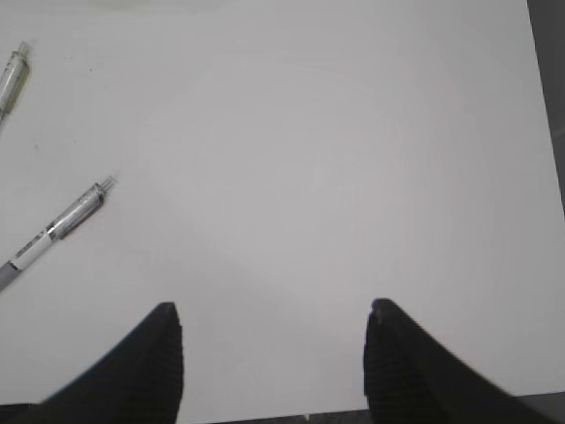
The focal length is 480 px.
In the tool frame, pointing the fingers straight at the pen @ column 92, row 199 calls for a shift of 5.3 in left and 2.7 in down.
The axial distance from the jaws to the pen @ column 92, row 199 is 9.7 in.
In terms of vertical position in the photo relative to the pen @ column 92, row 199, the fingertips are further down.
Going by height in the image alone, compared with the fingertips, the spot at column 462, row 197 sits higher.
